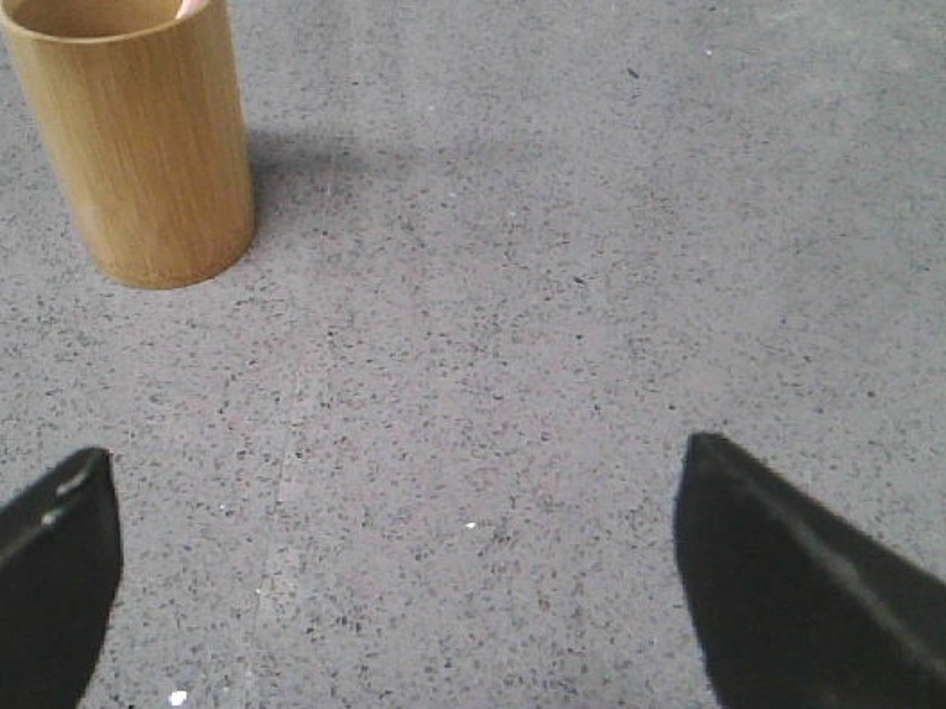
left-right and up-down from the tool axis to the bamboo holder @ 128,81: left: 10 centimeters and up: 2 centimeters
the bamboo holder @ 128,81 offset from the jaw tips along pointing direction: 22 centimeters
